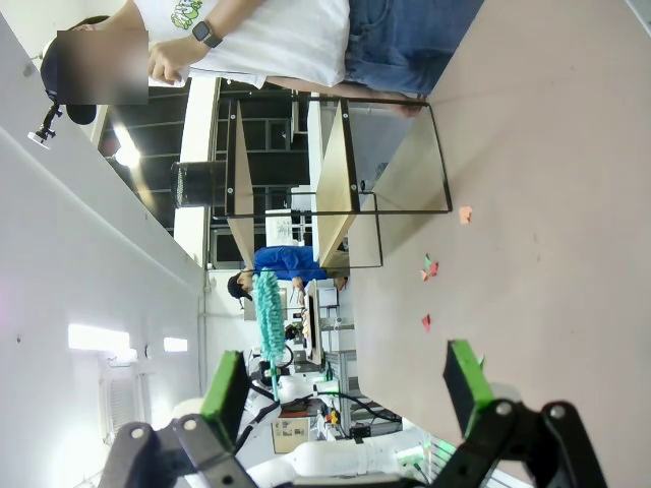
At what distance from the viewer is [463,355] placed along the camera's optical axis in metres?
0.128

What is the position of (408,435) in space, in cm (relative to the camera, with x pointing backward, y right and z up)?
(-99.8, 24.8, -55.8)

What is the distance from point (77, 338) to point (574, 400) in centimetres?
274.5

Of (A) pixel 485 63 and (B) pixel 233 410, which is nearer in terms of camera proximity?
(B) pixel 233 410

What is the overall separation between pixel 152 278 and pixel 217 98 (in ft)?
11.726

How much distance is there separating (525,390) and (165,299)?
4284 mm

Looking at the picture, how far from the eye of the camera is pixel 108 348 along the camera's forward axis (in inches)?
100.49

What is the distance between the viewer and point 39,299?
5.632ft

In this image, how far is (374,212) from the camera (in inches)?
21.83

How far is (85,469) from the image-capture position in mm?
1817

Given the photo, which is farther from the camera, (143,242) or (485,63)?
(143,242)

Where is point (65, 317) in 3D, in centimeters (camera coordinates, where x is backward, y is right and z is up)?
(-198.9, -174.5, -44.1)

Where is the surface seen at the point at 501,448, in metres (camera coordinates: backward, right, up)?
(-0.084, 0.049, -0.055)

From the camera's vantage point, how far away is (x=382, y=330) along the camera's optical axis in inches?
36.66

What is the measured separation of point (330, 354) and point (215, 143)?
13.683 ft

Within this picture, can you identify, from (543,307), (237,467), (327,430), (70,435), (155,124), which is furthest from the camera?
(155,124)

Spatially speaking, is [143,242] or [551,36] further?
[143,242]

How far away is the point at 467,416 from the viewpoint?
109 mm

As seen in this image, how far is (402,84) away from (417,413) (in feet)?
2.310

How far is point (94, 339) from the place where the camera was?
2.337m

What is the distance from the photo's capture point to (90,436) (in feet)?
6.540

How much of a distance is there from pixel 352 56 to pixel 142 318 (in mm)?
3440

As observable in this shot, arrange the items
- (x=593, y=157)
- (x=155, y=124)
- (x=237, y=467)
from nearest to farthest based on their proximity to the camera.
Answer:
1. (x=237, y=467)
2. (x=593, y=157)
3. (x=155, y=124)
